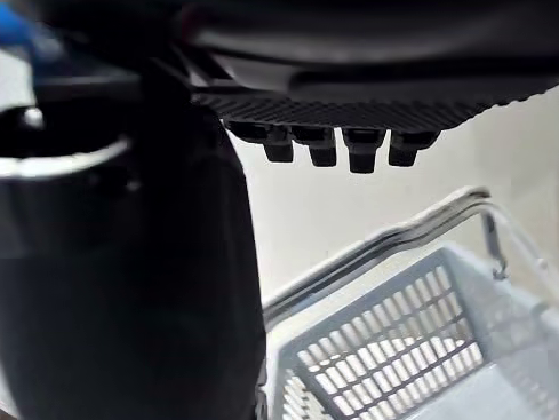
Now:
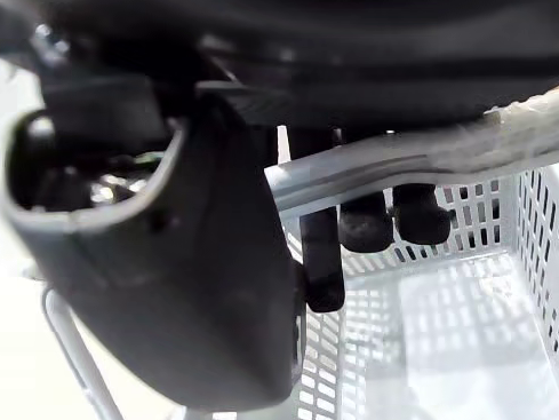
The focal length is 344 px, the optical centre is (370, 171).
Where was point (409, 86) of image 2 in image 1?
on the gripper
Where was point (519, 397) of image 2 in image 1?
out of view
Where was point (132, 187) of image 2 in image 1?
moved
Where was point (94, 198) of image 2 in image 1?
moved
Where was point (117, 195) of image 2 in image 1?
moved
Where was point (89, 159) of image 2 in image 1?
moved
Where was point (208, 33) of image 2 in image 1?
on the gripper
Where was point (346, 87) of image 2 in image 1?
on the gripper
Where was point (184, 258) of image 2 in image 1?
on the gripper
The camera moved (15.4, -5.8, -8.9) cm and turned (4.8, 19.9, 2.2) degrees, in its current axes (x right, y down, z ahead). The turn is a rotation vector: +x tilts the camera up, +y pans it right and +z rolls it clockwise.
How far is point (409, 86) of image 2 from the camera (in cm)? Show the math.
In image 1: it moves with the camera, so can't triangulate
Depth ≈ 6.2 cm
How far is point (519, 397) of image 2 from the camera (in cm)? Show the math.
In image 1: out of view, so can't triangulate
Depth ≈ 28.0 cm
